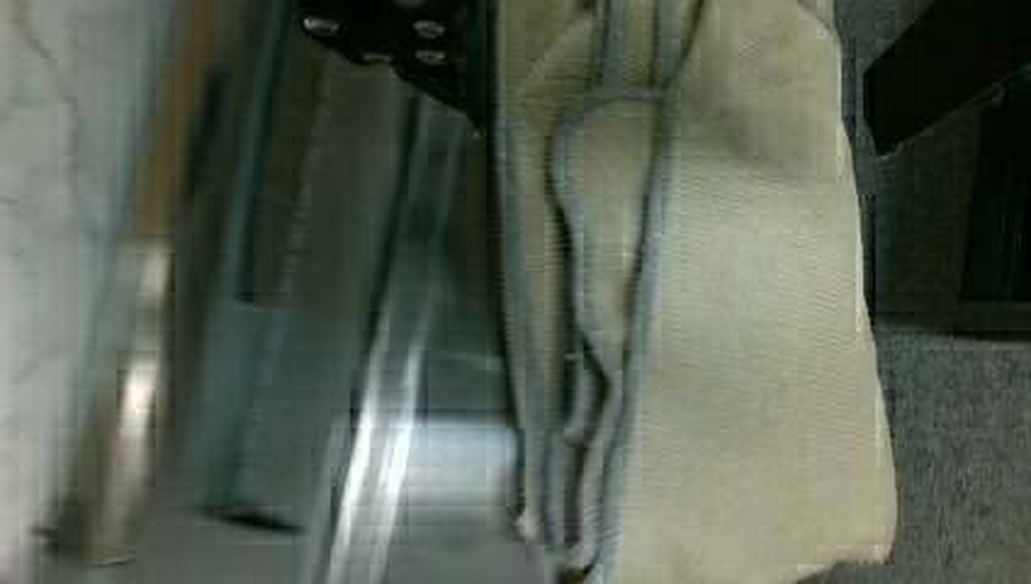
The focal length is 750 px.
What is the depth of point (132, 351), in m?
0.147
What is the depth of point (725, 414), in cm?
19.6
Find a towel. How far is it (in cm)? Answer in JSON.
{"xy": [711, 468], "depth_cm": 19.4}
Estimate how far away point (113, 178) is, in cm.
34.7
